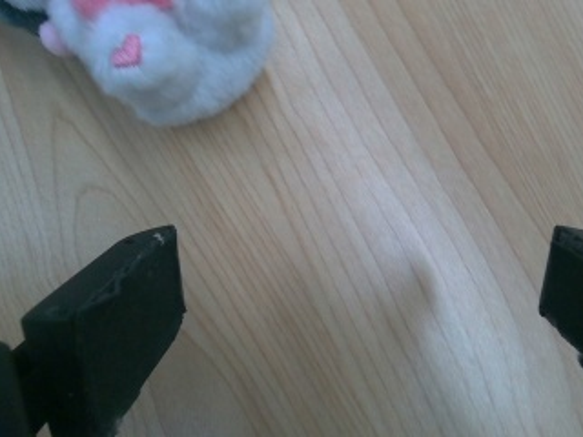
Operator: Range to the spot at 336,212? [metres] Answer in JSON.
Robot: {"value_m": 0.139}
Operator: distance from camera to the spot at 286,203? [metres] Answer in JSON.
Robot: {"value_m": 0.139}
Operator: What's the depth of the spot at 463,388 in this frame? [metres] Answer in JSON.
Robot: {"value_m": 0.128}
